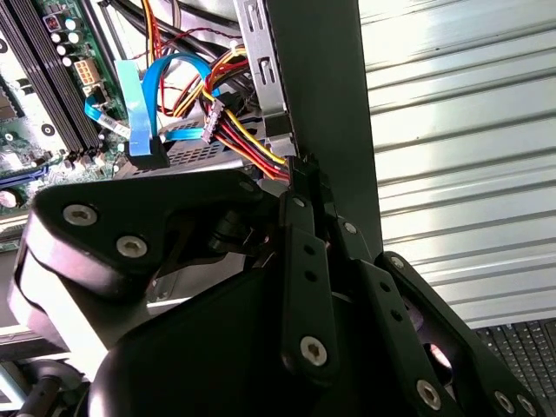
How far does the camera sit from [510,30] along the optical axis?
291mm

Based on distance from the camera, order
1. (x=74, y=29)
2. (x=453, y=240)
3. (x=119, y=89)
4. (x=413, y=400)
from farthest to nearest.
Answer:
1. (x=453, y=240)
2. (x=119, y=89)
3. (x=74, y=29)
4. (x=413, y=400)

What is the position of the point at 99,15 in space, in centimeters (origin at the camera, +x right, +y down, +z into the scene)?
(-14.7, -15.9, 28.1)

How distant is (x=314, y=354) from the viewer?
0.07 metres

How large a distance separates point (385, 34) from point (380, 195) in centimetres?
16.0

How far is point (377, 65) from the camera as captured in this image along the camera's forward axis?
1.010ft

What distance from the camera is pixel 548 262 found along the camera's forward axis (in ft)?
1.37

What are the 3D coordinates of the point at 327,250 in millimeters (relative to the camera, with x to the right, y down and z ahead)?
(18, 15, 119)

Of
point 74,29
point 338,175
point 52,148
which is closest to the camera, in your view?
point 338,175

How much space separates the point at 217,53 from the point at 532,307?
1.644 ft

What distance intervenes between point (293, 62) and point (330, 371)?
0.12m

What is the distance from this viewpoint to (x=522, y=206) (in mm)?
380

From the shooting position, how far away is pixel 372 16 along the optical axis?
0.29 m

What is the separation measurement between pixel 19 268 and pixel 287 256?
0.204ft

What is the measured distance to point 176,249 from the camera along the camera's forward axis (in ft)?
0.33

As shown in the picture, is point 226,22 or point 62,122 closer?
point 226,22

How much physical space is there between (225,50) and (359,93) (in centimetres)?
12.9

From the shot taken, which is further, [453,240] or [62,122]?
[453,240]

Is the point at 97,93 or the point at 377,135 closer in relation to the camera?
the point at 97,93

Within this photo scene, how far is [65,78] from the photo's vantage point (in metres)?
0.29

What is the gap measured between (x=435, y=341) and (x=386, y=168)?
0.28m

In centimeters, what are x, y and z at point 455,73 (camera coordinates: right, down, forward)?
(16.3, -12.2, 31.0)

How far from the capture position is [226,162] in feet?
0.66
